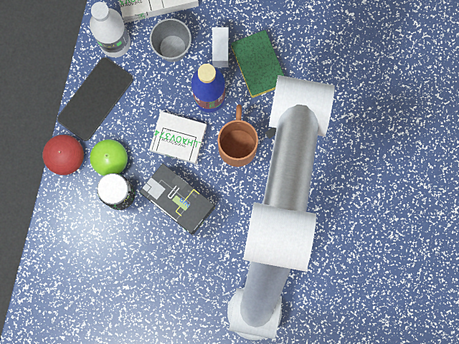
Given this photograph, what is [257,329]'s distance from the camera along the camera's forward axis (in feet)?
5.927

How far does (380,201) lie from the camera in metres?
1.951

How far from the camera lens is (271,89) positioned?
6.441 feet

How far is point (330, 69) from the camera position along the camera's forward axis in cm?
197.8

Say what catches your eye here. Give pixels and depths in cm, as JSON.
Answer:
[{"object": "sponge", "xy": [257, 63], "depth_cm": 195.1}, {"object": "box", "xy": [177, 199], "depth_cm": 187.5}]

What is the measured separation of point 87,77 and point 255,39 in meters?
0.329

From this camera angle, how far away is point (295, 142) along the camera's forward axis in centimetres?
140.9

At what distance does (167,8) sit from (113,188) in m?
0.373

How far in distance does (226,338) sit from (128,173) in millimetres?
361

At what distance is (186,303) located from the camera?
6.334 ft

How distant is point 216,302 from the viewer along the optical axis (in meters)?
1.931

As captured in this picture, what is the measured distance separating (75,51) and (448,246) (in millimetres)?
800

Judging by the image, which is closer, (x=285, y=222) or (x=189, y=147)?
(x=285, y=222)

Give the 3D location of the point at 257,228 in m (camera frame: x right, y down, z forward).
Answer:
(0.036, 0.071, 1.310)

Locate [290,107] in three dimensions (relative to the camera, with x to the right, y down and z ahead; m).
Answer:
(0.085, -0.090, 1.454)

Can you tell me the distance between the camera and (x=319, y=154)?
196.0cm

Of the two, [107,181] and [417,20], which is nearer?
[107,181]
